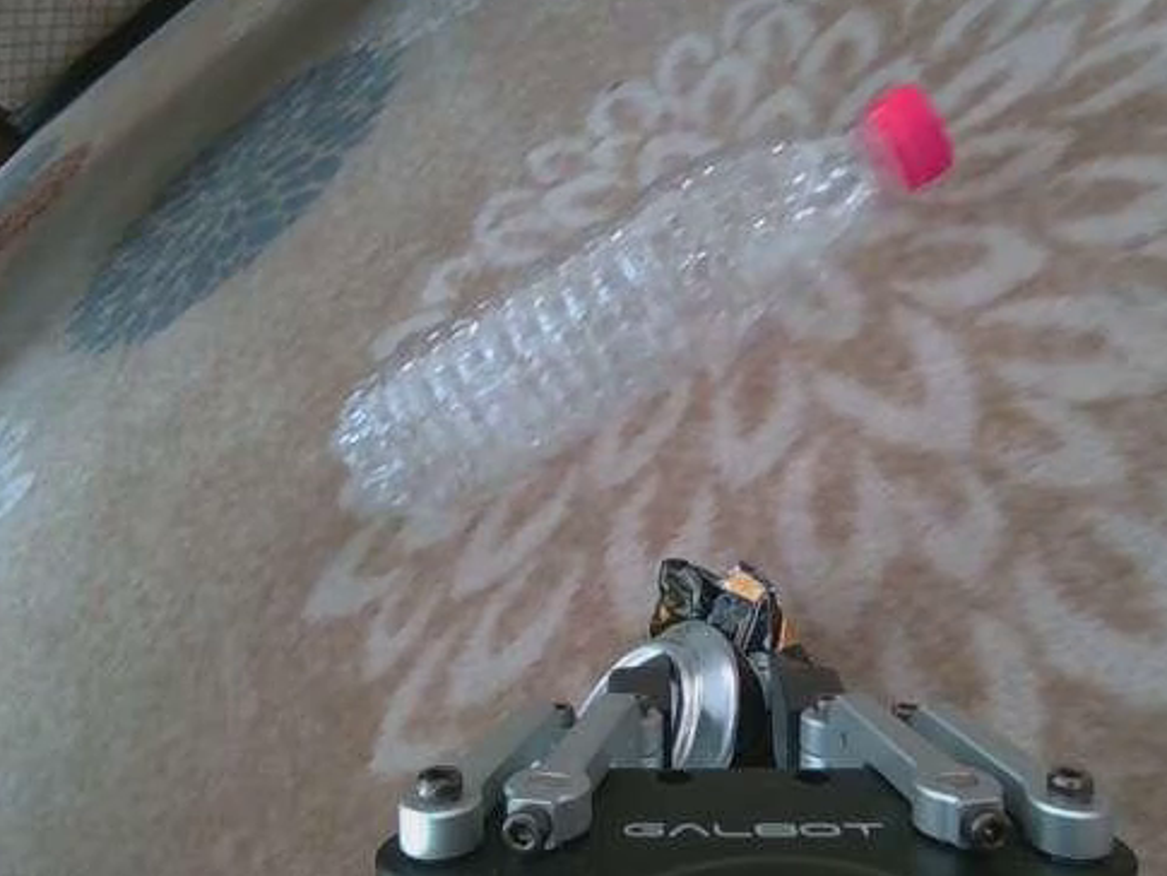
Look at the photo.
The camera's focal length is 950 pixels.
### Am I right that the pink-red cap is wider than 5 centimeters?
[A] No
[B] Yes
A

